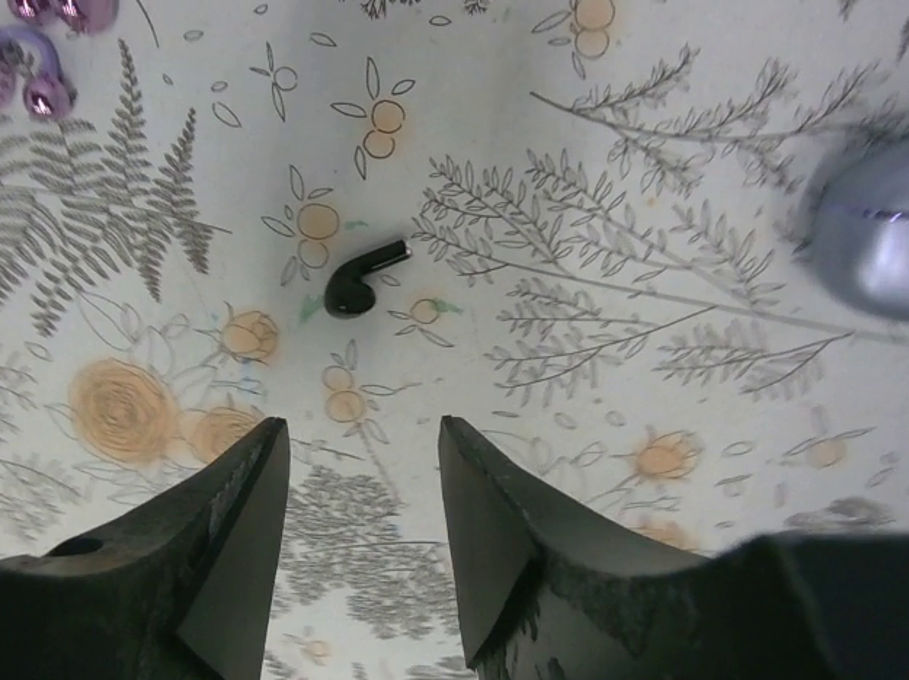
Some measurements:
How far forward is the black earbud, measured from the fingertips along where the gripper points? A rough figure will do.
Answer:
2 in
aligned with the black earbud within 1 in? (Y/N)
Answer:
Y
